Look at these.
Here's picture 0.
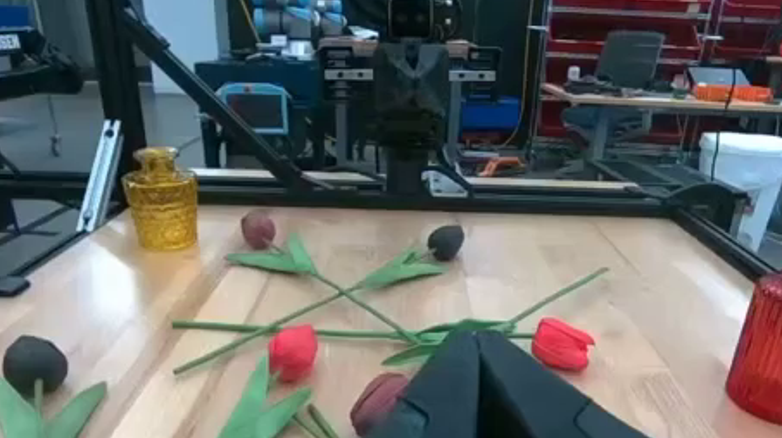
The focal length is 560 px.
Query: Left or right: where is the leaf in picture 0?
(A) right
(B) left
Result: (B)
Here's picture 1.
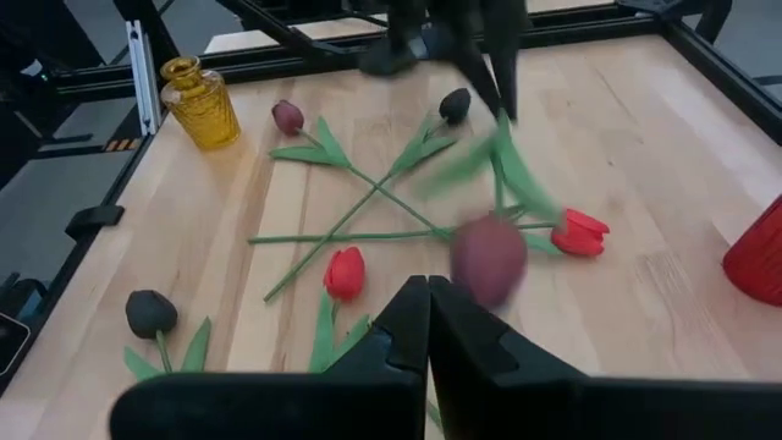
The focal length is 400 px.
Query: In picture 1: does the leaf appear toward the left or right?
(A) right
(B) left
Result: (B)
